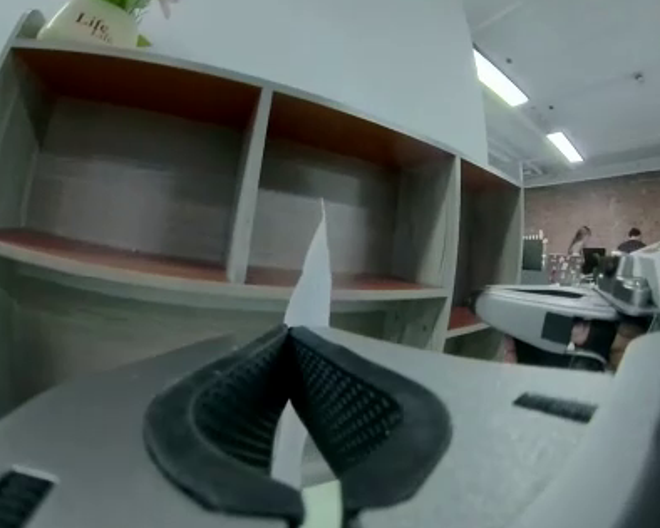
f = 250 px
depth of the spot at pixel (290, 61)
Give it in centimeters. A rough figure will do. 33 centimeters
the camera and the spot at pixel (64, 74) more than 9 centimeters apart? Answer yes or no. yes
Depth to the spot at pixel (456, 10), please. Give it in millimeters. 560 millimeters
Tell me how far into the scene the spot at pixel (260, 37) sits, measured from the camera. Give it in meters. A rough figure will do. 0.30 meters
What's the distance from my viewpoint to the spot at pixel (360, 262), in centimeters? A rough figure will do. 46 centimeters
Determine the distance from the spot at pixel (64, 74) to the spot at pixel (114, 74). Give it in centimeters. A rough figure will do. 8 centimeters
